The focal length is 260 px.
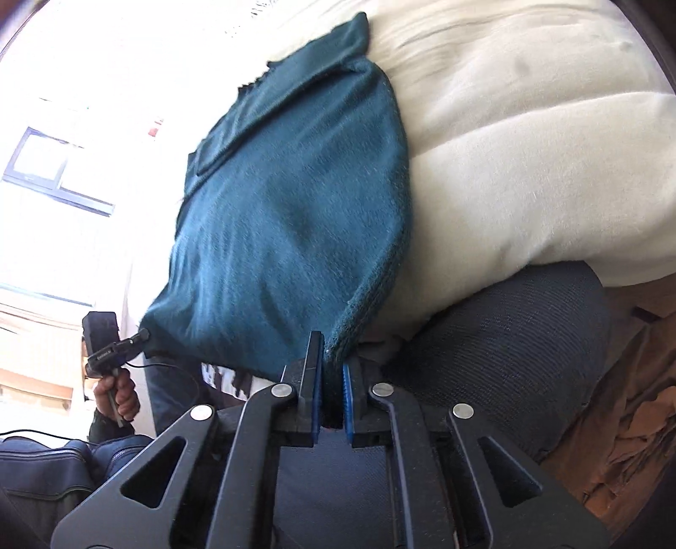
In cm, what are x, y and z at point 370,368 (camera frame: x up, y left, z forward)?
(-3.6, -1.5, 9.1)

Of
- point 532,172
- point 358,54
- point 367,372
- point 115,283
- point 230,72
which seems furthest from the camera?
point 115,283

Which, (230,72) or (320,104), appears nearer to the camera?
(320,104)

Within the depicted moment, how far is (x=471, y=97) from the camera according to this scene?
0.154m

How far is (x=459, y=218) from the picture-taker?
0.489 ft

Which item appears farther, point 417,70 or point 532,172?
point 417,70

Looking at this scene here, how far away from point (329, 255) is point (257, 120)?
0.932 ft

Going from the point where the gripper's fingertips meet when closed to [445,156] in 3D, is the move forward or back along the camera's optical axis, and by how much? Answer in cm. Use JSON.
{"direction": "forward", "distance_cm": 3.4}

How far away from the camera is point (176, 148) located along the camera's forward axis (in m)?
0.856

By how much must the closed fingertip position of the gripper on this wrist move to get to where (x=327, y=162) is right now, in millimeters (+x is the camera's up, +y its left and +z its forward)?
(133, 3, 90)

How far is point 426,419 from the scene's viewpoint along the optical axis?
65 mm

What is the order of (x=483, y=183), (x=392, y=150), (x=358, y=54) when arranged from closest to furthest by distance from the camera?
(x=483, y=183) → (x=392, y=150) → (x=358, y=54)

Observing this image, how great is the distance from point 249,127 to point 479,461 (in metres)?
0.437

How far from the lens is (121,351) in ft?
1.110

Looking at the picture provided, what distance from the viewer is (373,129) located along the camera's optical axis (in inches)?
7.78

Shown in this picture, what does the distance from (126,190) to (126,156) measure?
36.5 cm

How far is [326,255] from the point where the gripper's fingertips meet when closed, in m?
0.075

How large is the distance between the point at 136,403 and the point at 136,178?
8.565ft

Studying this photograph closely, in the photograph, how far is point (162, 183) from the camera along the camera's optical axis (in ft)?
2.754

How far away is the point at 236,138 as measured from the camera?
1.210ft

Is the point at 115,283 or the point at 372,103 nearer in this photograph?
the point at 372,103

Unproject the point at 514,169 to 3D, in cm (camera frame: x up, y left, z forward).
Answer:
(6.4, -11.6, 12.5)

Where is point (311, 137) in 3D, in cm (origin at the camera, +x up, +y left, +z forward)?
(14.0, 1.9, 24.9)

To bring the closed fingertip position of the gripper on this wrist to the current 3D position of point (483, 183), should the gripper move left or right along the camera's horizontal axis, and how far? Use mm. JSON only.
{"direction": "right", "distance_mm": 98}

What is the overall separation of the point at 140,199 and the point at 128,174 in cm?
92.7

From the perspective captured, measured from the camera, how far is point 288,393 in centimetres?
7.4

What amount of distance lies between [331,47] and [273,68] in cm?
17.8
